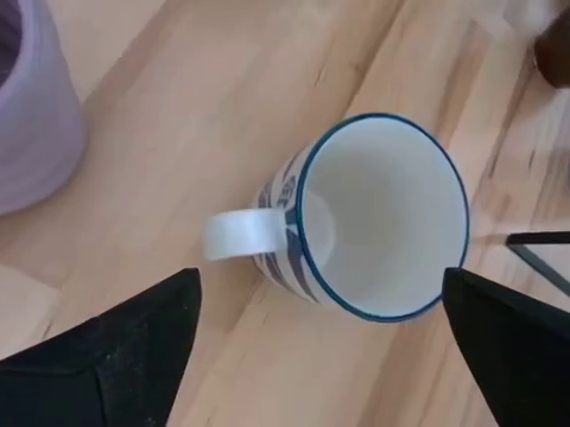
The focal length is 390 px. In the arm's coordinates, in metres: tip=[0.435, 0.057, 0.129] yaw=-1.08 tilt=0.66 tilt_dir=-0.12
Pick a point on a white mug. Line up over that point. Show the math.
White mug: pixel (353, 231)
Going straight down, the gripper lands at: (217, 280)
Error right in the image ≈ 0.082 m
Error up in the image ≈ 0.031 m
Image right, in the arm's axes = (cos(yaw), sin(yaw)) = (cos(-1.08), sin(-1.08)) = (0.471, -0.882)
Image up, in the arm's axes = (-sin(yaw), cos(yaw)) = (0.882, 0.471)
Move = error right × image right + error up × image up = 0.082 × (0.471, -0.882) + 0.031 × (0.882, 0.471) = (0.066, -0.058) m
Goal = tip + move = (0.435, 0.057) + (0.066, -0.058) = (0.501, -0.001) m
Length of the move = √(0.066² + (-0.058)²) = 0.088 m
Lined up before moving (within 0.02 m)? 0.088 ≥ 0.02, so no
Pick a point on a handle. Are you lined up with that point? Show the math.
Handle: pixel (244, 233)
Going straight down, the gripper lands at: (217, 280)
Error right in the image ≈ -0.012 m (measured parallel to the ground, though from here the point appears right of the landing spot)
Error up in the image ≈ 0.018 m
Image right, in the arm's axes = (cos(yaw), sin(yaw)) = (cos(-1.08), sin(-1.08)) = (0.471, -0.882)
Image up, in the arm's axes = (-sin(yaw), cos(yaw)) = (0.882, 0.471)
Move = error right × image right + error up × image up = -0.012 × (0.471, -0.882) + 0.018 × (0.882, 0.471) = (0.010, 0.019) m
Goal = tip + move = (0.435, 0.057) + (0.010, 0.019) = (0.445, 0.076) m
Length of the move = √(0.010² + 0.019²) = 0.021 m
Lined up (within 0.02 m)? 0.021 ≥ 0.02, so no
